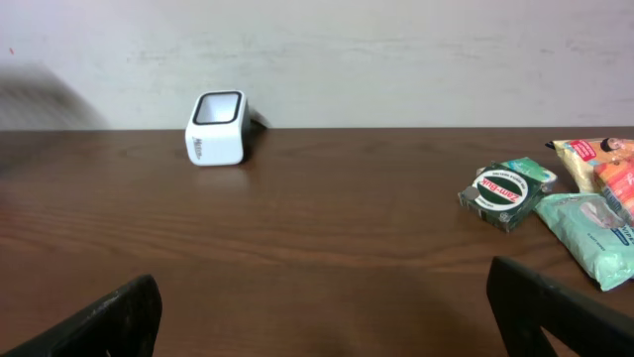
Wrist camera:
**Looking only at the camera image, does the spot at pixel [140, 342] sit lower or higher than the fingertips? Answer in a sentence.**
The spot at pixel [140, 342] is lower in the camera image.

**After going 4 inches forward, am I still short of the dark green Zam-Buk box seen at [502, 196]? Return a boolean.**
True

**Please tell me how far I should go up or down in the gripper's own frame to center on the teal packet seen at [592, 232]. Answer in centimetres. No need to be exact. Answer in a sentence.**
The up/down move of the end effector in its own frame that lines it up with the teal packet seen at [592, 232] is 10 centimetres down.

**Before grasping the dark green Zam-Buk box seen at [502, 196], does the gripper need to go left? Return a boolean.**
False

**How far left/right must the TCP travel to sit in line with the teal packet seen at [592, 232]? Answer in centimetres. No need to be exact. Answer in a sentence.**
The TCP must translate sideways to align with the teal packet seen at [592, 232], by 26 centimetres right.

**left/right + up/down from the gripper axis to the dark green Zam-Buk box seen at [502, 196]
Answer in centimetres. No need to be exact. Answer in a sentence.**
Aligning the claw with the dark green Zam-Buk box seen at [502, 196] in gripper coordinates takes 20 centimetres right and 9 centimetres down.

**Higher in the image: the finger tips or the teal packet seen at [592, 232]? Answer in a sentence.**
The teal packet seen at [592, 232] is higher in the image.

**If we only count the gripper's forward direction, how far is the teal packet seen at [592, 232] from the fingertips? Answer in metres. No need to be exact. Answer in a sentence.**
For the fingertips to be even with the teal packet seen at [592, 232], the arm must advance 0.18 metres.

